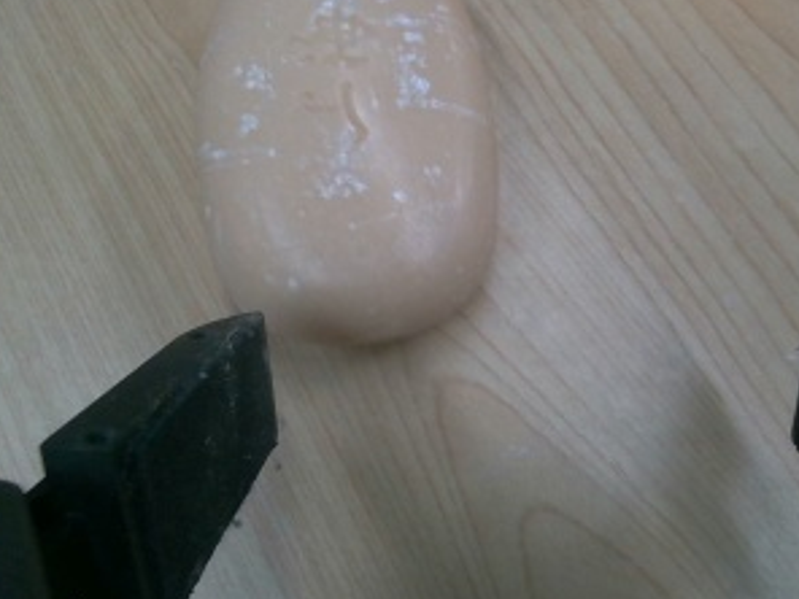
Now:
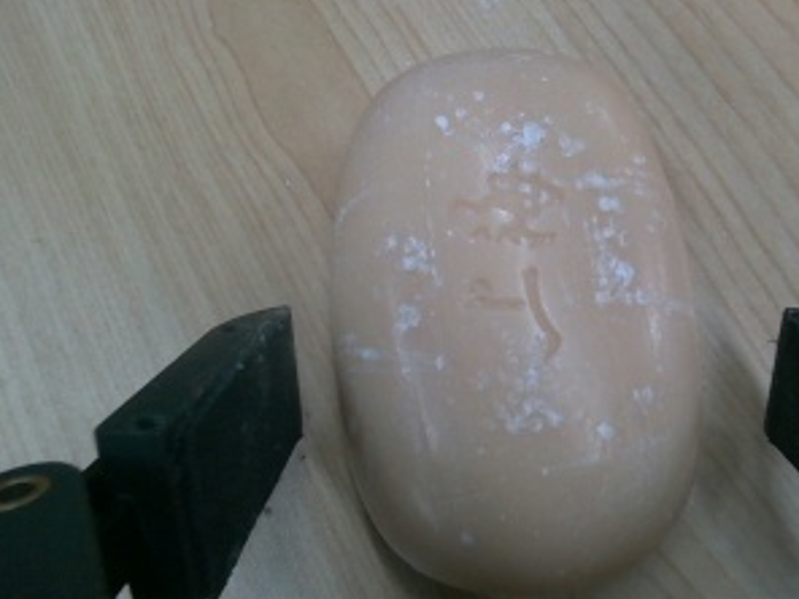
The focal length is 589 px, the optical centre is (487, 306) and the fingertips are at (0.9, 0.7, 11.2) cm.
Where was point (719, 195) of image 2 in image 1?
[539, 63]
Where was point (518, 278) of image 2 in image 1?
[336, 90]
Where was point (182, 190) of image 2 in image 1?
[81, 71]
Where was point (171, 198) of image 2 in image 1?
[74, 81]
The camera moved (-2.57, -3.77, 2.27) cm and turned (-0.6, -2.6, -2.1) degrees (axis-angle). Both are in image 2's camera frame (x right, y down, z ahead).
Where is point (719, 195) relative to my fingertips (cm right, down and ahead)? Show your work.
In image 1: (539, 63)
Lens distortion: small
With the camera's turn undone = (539, 63) rotated by (0.6, 2.6, 2.1) degrees = (575, 57)
Parallax in x = 575 - 719 = -144 px
Pixels from centre = 575 - 487 = 88 px
Depth = (focal length · move right - pixels from centre · move ahead) / parallax = (589 · (-2.57) - 88 · 2.27) / (-144) = (-1513.73 - 199.76) / (-144) = -1713.49 / (-144) = 11.9 cm
Right of the camera = (x - centre x) · depth / focal length = (719 - 487) · 11.9 / 589 = 4.7 cm
Down from the camera = (y - centre y) · depth / focal length = (195 - 306) · 11.9 / 589 = -2.2 cm
From the fingertips = (right, down, depth) - fingertips = (4.7, -2.2, 11.9) - (0.9, 0.7, 11.2) = (3.8, -2.9, 0.7) cm
Would the fingertips close on that exact spot? no
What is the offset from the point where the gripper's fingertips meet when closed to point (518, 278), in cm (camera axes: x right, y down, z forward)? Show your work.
In image 1: (336, 90)
Lens distortion: small
With the camera's turn undone = (336, 90) rotated by (0.6, 2.6, 2.1) degrees = (372, 80)
Parallax in y = 80 - 278 = -198 px
Pixels from centre = 80 - 306 = -226 px
Depth = (focal length · move down - pixels from centre · move ahead) / parallax = (589 · (-3.77) - (-226) · 2.27) / (-198) = (-2220.53 - (-513.02)) / (-198) = -1707.51 / (-198) = 8.6 cm
Right of the camera = (x - centre x) · depth / focal length = (518 - 487) · 8.6 / 589 = 0.5 cm
Down from the camera = (y - centre y) · depth / focal length = (278 - 306) · 8.6 / 589 = -0.4 cm
From the fingertips = (right, down, depth) - fingertips = (0.5, -0.4, 8.6) - (0.9, 0.7, 11.2) = (-0.4, -1.1, -2.6) cm
Would the fingertips close on that exact spot? no
